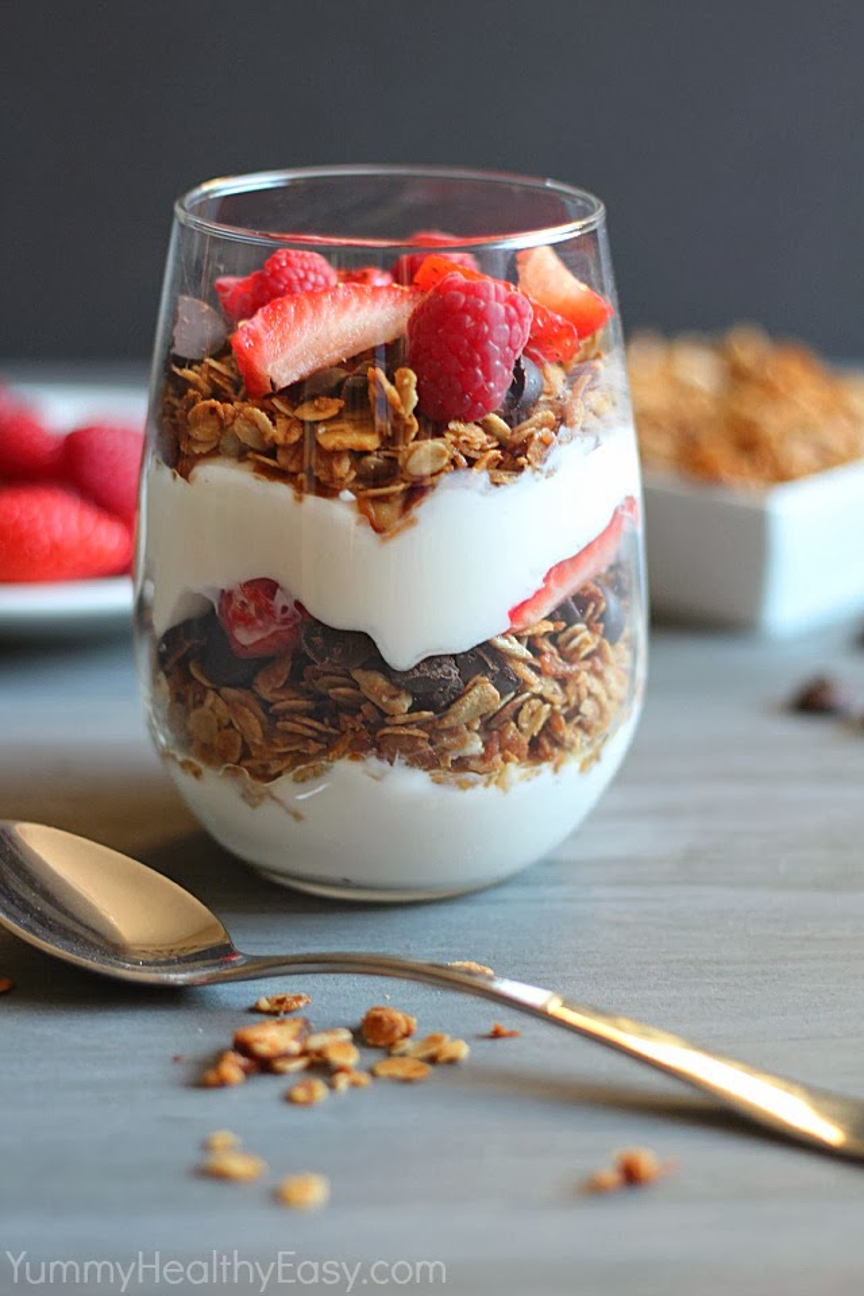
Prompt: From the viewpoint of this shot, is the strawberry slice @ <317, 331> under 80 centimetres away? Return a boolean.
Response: True

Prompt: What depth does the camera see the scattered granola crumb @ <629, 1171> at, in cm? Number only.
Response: 34.9

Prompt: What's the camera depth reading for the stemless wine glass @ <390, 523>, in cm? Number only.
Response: 39.7

